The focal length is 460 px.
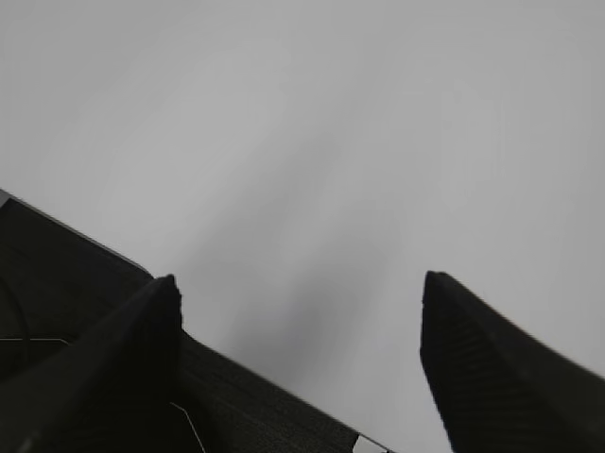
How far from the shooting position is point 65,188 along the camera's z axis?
0.346 m

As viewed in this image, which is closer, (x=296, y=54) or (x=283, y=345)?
(x=283, y=345)

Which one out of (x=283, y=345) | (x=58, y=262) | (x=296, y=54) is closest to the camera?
(x=283, y=345)

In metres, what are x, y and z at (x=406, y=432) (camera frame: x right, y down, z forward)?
(0.066, 0.146, 0.305)

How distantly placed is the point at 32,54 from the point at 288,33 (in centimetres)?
21.9

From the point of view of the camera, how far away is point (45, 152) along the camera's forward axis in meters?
0.355

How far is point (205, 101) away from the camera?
0.391m

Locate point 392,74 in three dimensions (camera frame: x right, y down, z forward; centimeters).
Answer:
(8.1, -12.4, 42.7)

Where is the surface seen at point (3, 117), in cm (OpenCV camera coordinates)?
(-23.4, -7.1, 36.3)

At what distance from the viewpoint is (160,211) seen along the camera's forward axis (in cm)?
34.6

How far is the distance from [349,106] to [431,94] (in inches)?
3.10

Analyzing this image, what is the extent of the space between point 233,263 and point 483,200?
0.210 metres

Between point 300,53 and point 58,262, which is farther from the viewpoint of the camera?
point 58,262

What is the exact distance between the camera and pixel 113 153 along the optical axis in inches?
14.24

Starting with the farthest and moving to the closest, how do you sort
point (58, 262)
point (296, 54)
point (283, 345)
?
1. point (58, 262)
2. point (296, 54)
3. point (283, 345)

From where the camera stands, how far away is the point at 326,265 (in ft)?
1.130

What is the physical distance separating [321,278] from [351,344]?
1.99 inches

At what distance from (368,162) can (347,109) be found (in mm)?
55

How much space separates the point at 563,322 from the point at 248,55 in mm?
337

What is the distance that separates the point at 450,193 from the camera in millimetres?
382

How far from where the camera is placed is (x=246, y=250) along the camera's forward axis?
34.2 centimetres

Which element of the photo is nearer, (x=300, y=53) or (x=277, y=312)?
(x=277, y=312)

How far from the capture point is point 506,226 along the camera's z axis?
376 millimetres
